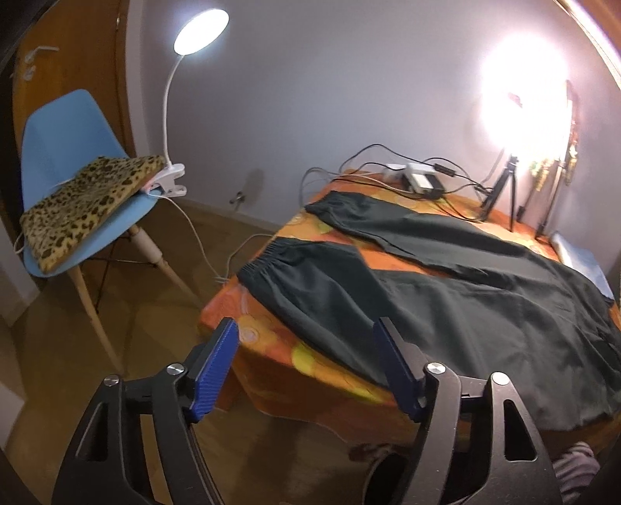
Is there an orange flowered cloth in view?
yep

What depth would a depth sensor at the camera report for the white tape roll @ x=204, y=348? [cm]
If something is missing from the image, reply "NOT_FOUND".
NOT_FOUND

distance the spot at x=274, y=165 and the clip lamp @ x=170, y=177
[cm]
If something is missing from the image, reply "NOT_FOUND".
48.1 cm

